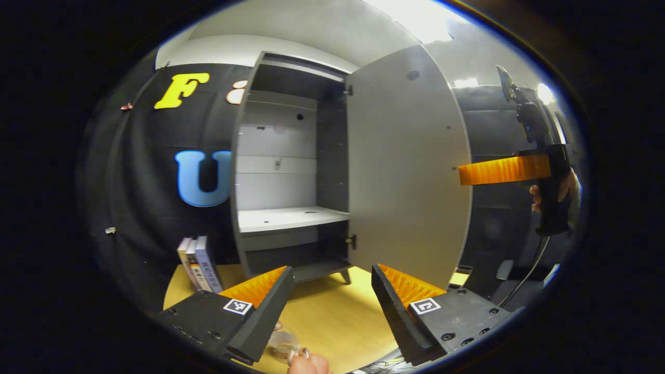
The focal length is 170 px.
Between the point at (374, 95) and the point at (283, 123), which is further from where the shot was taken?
point at (283, 123)
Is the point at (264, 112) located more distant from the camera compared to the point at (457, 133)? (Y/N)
Y.
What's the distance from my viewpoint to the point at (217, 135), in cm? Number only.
67.4
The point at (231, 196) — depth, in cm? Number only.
33.6
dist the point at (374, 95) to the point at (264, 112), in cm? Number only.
48.5
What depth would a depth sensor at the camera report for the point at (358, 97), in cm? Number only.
49.9
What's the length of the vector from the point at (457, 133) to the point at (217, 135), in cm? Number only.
96.5
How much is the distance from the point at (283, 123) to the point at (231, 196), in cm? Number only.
50.2
